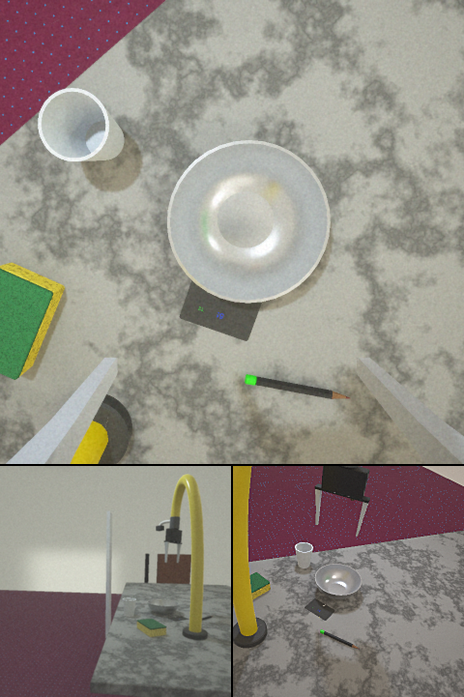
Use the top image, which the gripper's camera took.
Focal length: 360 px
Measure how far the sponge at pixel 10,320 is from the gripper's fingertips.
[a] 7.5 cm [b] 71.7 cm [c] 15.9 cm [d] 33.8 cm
d
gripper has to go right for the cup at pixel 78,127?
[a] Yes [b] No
b
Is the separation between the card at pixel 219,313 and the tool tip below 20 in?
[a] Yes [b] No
a
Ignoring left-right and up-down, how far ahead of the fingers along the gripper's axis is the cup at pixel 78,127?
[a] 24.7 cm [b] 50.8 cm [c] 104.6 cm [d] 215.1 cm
a
